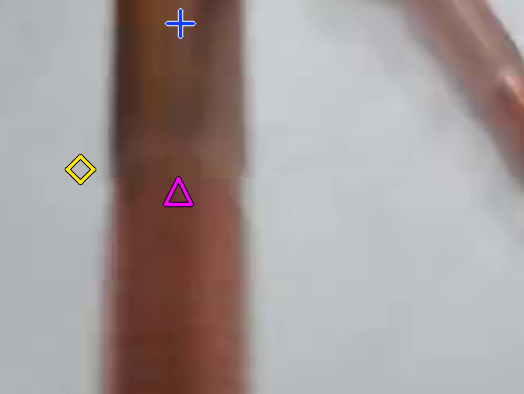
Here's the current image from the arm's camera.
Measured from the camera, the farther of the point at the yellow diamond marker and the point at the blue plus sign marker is the point at the yellow diamond marker.
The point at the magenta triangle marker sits 79 millimetres from the camera.
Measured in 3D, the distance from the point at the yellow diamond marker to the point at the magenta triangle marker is 164 millimetres.
